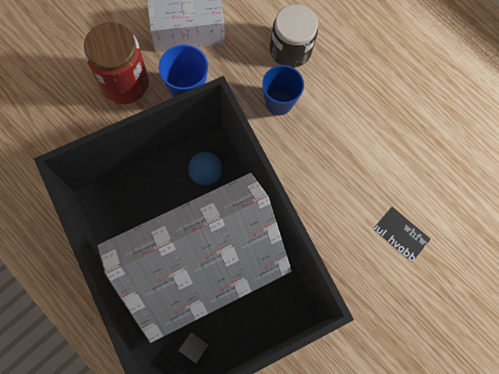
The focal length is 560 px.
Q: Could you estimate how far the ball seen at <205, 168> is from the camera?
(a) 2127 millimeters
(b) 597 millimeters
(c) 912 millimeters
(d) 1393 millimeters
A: (c) 912 millimeters
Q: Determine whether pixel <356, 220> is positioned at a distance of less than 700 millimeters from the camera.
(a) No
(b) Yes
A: (a) No
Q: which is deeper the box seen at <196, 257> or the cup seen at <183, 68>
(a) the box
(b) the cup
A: (b) the cup
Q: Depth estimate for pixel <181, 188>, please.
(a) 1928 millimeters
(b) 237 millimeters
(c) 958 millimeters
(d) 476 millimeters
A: (c) 958 millimeters
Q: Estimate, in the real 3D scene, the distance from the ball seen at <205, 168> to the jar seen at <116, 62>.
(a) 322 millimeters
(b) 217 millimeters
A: (b) 217 millimeters
